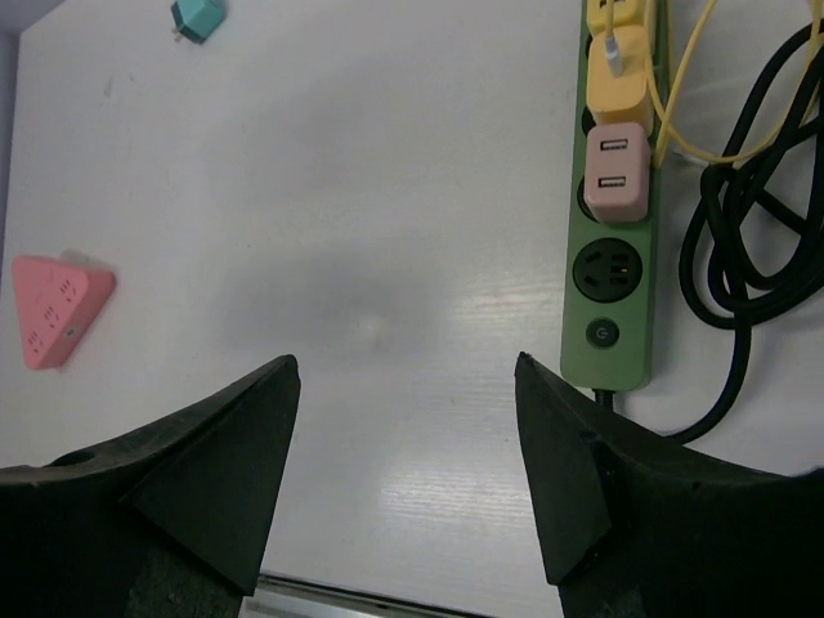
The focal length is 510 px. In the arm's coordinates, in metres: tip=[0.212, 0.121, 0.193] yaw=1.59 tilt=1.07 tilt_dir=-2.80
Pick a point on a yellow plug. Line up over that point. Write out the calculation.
Yellow plug: pixel (616, 99)
Where the gripper would land: (570, 365)
Gap right in the image ~ 0.045 m
Gap up in the image ~ 0.125 m
Image right, in the arm's axes = (cos(yaw), sin(yaw)) = (cos(1.59), sin(1.59)) = (-0.019, 1.000)
Image up, in the arm's axes = (-sin(yaw), cos(yaw)) = (-1.000, -0.019)
Move = gap right * image right + gap up * image up = 0.045 * (-0.019, 1.000) + 0.125 * (-1.000, -0.019) = (-0.126, 0.043) m
Target = tip + move = (0.212, 0.121) + (-0.126, 0.043) = (0.086, 0.164) m
Distance to move = sqrt((-0.126)**2 + 0.043**2) = 0.133 m
Lined up before moving (within 0.02 m)? 0.133 >= 0.02, so no
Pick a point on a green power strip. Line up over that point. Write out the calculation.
Green power strip: pixel (608, 335)
Where the gripper would land: (570, 365)
Gap right in the image ~ 0.029 m
Gap up in the image ~ 0.016 m
Image right, in the arm's axes = (cos(yaw), sin(yaw)) = (cos(1.59), sin(1.59)) = (-0.019, 1.000)
Image up, in the arm's axes = (-sin(yaw), cos(yaw)) = (-1.000, -0.019)
Move = gap right * image right + gap up * image up = 0.029 * (-0.019, 1.000) + 0.016 * (-1.000, -0.019) = (-0.017, 0.029) m
Target = tip + move = (0.212, 0.121) + (-0.017, 0.029) = (0.195, 0.150) m
Distance to move = sqrt((-0.017)**2 + 0.029**2) = 0.034 m
Lined up before moving (within 0.02 m)? 0.034 >= 0.02, so no
